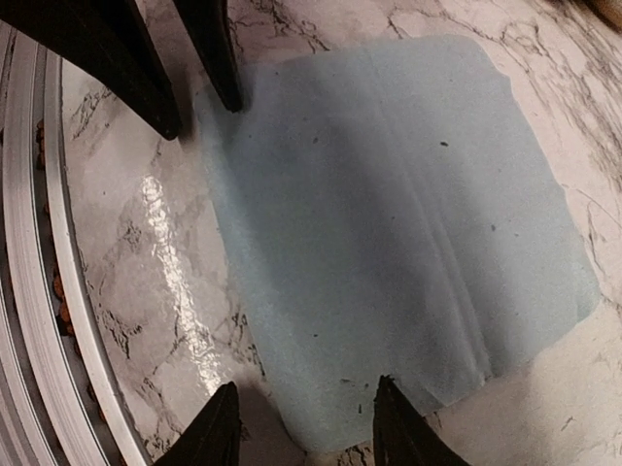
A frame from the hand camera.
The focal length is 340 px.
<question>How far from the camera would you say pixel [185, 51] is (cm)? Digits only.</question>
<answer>12.2</answer>
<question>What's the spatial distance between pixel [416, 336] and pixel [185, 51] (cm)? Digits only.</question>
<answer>14.2</answer>
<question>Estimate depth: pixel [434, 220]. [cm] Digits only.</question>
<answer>10.9</answer>
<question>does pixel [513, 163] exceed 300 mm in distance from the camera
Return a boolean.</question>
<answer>False</answer>
